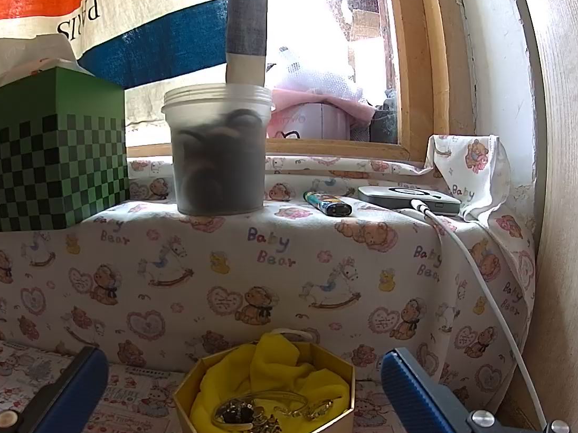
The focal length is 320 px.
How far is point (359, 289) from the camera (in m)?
0.236
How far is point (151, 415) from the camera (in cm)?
22.5
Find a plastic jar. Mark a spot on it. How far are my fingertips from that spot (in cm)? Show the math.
Where the fingertips would meet: at (248, 344), depth ~ 12.9 cm
Plastic jar: at (217, 122), depth ~ 23.1 cm
Ahead = object depth - fingertip depth = 23.1 - 12.9 = 10.2 cm
Right of the fingertips ~ -2.3 cm
Down from the fingertips ~ -13.8 cm
Distance = sqrt(ahead**2 + right**2 + down**2) = sqrt(10.2**2 + (-2.3)**2 + (-13.8)**2) = 17.3 cm
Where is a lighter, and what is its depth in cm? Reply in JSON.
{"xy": [325, 203], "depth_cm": 25.6}
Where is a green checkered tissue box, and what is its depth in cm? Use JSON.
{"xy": [35, 155], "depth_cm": 20.8}
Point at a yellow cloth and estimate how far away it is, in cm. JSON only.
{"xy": [269, 365], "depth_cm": 23.6}
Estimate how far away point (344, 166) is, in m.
0.324
